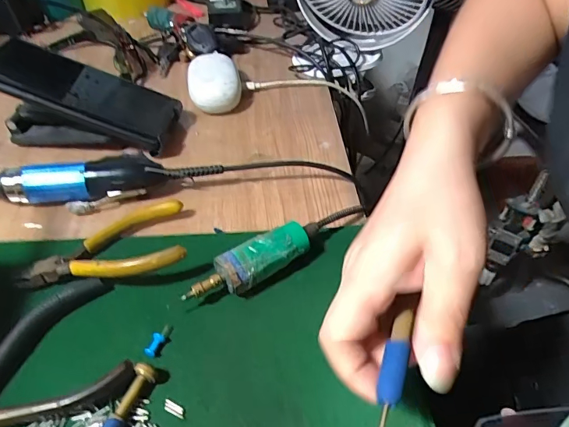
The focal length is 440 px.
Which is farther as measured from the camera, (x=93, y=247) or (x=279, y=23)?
(x=279, y=23)

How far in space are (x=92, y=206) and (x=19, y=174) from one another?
63mm

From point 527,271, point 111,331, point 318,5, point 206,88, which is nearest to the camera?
point 111,331

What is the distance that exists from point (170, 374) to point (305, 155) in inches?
9.49

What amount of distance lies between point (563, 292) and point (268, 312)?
4.113 feet

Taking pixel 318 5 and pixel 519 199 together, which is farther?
pixel 519 199

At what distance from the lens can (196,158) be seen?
16.59 inches

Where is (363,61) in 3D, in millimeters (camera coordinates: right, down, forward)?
(98, -187, 542)

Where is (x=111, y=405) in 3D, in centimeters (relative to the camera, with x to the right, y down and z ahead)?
(-9.9, 10.9, 24.9)

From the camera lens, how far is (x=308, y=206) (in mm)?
374

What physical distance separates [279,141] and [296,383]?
0.250 m

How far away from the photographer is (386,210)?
0.217 metres

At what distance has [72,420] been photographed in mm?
246

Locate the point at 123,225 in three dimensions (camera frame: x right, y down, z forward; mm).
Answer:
(-124, 9, 338)

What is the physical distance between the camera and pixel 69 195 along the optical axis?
36.2 cm

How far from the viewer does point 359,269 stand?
0.202 m

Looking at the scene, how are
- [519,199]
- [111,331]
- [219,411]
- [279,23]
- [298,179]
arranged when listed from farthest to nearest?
[519,199] > [279,23] > [298,179] > [111,331] > [219,411]

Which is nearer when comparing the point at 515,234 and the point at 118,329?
the point at 118,329

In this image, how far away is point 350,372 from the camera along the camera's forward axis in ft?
0.657

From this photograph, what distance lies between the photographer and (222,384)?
25.9 centimetres

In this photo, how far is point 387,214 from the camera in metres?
0.215

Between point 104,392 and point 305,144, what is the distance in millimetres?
281

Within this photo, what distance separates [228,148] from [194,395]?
24.1cm
